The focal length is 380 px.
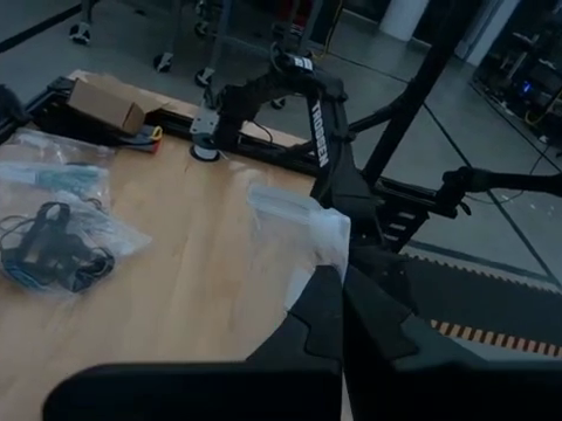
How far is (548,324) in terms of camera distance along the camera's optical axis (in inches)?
76.97

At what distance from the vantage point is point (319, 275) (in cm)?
9.6

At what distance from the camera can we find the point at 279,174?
2.916 ft

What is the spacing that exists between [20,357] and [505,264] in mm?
2584

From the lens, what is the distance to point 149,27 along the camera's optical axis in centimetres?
341.1

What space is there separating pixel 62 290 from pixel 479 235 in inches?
102.36

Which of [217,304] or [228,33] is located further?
[228,33]

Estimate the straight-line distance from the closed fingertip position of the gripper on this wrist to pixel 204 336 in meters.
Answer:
0.450

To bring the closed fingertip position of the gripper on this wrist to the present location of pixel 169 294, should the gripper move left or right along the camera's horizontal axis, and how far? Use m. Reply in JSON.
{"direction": "left", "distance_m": 0.176}

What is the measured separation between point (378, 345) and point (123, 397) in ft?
0.140

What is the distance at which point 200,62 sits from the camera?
317.5 cm

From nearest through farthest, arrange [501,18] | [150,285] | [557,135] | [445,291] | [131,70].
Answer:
1. [150,285]
2. [445,291]
3. [131,70]
4. [557,135]
5. [501,18]

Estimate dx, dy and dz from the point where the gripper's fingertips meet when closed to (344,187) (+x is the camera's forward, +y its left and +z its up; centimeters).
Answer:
(35.5, -6.2, 4.8)

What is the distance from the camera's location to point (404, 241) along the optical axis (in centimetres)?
104.4

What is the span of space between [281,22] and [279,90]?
3.184 metres

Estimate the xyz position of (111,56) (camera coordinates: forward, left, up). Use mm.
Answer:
(2740, 1189, 1085)

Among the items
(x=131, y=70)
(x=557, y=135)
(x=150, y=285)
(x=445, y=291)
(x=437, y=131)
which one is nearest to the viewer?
(x=150, y=285)

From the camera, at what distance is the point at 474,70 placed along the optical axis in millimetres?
6149

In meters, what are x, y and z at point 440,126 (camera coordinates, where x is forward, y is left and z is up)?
(4.057, -1.758, 0.920)

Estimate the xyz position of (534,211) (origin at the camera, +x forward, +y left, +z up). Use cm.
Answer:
(317.3, -222.8, -0.5)

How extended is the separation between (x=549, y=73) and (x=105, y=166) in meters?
6.323

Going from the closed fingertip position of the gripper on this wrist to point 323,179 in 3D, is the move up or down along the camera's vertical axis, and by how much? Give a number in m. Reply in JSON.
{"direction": "up", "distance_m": 0.058}

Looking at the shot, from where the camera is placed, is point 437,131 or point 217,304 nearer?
point 217,304

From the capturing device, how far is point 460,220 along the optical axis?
2.610 m

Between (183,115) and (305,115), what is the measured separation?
7.464 ft

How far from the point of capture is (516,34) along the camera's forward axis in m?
5.513

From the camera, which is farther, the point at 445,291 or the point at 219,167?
the point at 445,291
